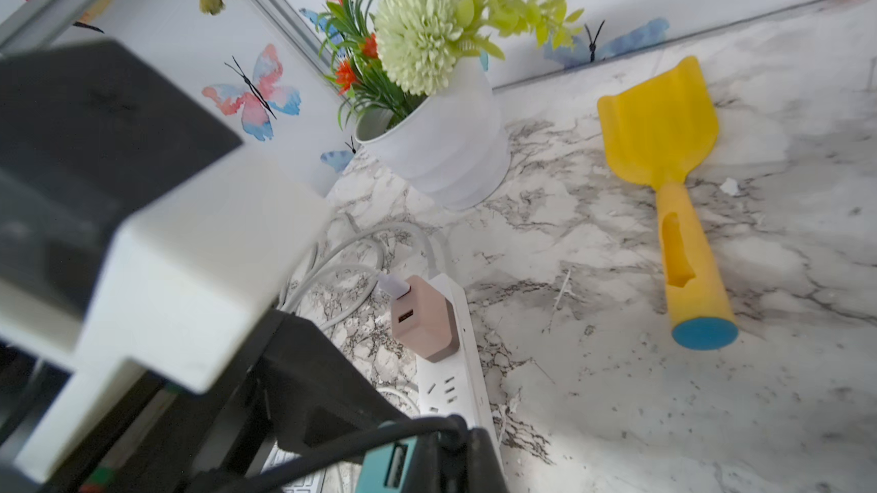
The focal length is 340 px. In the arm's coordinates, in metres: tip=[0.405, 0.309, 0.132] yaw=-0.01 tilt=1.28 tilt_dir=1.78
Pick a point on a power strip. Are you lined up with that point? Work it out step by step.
Power strip: pixel (452, 379)
Where the gripper would land, going straight down: (445, 452)
Error right in the picture ≈ -0.063 m, ignoring height (the point only appears right of the landing spot because of the viewpoint)
Error up in the picture ≈ 0.071 m
Picture right, in the arm's axes = (cos(yaw), sin(yaw)) = (cos(-0.01), sin(-0.01)) = (1.000, -0.010)
Picture up, in the arm's axes = (-sin(yaw), cos(yaw)) = (0.010, 1.000)
Move = error right * picture right + error up * picture up = -0.063 * (1.000, -0.010) + 0.071 * (0.010, 1.000) = (-0.062, 0.072) m
Target = tip + move = (0.405, 0.309) + (-0.062, 0.072) = (0.343, 0.381) m
Length of the move = sqrt((-0.062)^2 + 0.072^2) = 0.095 m
Lined up (within 0.02 m)? 0.095 >= 0.02, so no
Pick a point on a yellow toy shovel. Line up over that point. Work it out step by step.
Yellow toy shovel: pixel (659, 121)
Where the gripper would land, going straight down: (445, 452)
Error right in the picture ≈ 0.117 m
Error up in the picture ≈ 0.214 m
Picture right, in the arm's axes = (cos(yaw), sin(yaw)) = (cos(-0.01), sin(-0.01)) = (1.000, -0.010)
Picture up, in the arm's axes = (-sin(yaw), cos(yaw)) = (0.010, 1.000)
Move = error right * picture right + error up * picture up = 0.117 * (1.000, -0.010) + 0.214 * (0.010, 1.000) = (0.119, 0.213) m
Target = tip + move = (0.405, 0.309) + (0.119, 0.213) = (0.524, 0.522) m
Length of the move = sqrt(0.119^2 + 0.213^2) = 0.244 m
Lined up to begin with (within 0.02 m)? 0.244 >= 0.02, so no
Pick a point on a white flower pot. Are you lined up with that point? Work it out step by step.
White flower pot: pixel (446, 148)
Where the gripper would land, going straight down: (445, 452)
Error right in the picture ≈ -0.029 m
Error up in the picture ≈ 0.231 m
Picture right, in the arm's axes = (cos(yaw), sin(yaw)) = (cos(-0.01), sin(-0.01)) = (1.000, -0.010)
Picture up, in the arm's axes = (-sin(yaw), cos(yaw)) = (0.010, 1.000)
Move = error right * picture right + error up * picture up = -0.029 * (1.000, -0.010) + 0.231 * (0.010, 1.000) = (-0.027, 0.231) m
Target = tip + move = (0.405, 0.309) + (-0.027, 0.231) = (0.378, 0.540) m
Length of the move = sqrt((-0.027)^2 + 0.231^2) = 0.233 m
Lined up (within 0.02 m)? 0.233 >= 0.02, so no
